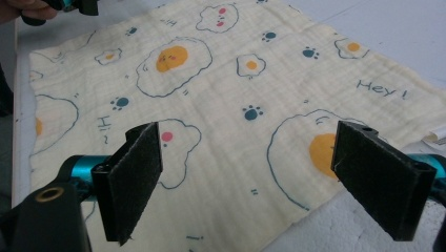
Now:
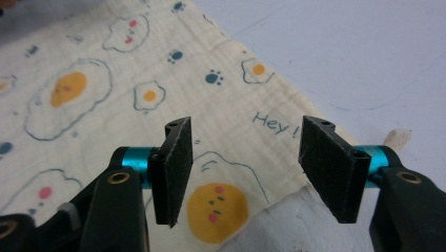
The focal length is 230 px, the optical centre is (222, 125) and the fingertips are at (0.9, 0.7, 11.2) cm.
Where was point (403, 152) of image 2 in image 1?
out of view
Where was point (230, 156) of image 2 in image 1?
[342, 113]
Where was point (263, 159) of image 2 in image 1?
[375, 116]
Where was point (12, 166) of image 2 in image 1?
[131, 116]
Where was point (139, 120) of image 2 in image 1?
[245, 83]
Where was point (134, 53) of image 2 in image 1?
[227, 33]
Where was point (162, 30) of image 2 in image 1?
[251, 17]
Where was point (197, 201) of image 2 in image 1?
[319, 146]
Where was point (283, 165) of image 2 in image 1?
[398, 120]
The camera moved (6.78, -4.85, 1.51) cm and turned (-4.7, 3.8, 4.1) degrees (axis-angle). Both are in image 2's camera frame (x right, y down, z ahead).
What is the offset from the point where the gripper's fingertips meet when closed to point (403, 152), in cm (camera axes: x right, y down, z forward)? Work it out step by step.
Same point in image 1: out of view, so can't triangulate
Estimated depth: about 13.9 cm
Right of the camera: about 11.1 cm
Down from the camera: about 1.7 cm
From the fingertips = (right, down, depth) - fingertips = (11.1, 1.7, 13.9) - (0.9, 0.7, 11.2) = (10.2, 1.0, 2.7) cm
Would closing now pinch that exact spot? no
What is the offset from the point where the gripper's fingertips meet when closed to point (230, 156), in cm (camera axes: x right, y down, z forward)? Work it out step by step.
Same point in image 1: (342, 113)
Lens distortion: small
Corrected for the turn = (342, 113) rotated by (4.7, -3.8, -4.1) degrees = (322, 87)
Disparity in x = 322 - 230 = 92 px
Pixels from centre = 322 - 222 = 100 px
Depth = (focal length * move right - pixels from centre * move ahead) / disparity = (230 * 6.78 - 100 * 1.51) / 92 = (1559.4 - 151) / 92 = 1408.4 / 92 = 15.3 cm
Right of the camera = (x - centre x) * depth / focal length = (230 - 222) * 15.3 / 230 = 0.5 cm
Down from the camera = (y - centre y) * depth / focal length = (156 - 125) * 15.3 / 230 = 2.1 cm
From the fingertips = (right, down, depth) - fingertips = (0.5, 2.1, 15.3) - (0.9, 0.7, 11.2) = (-0.4, 1.4, 4.1) cm
Would closing now pinch that exact spot? no
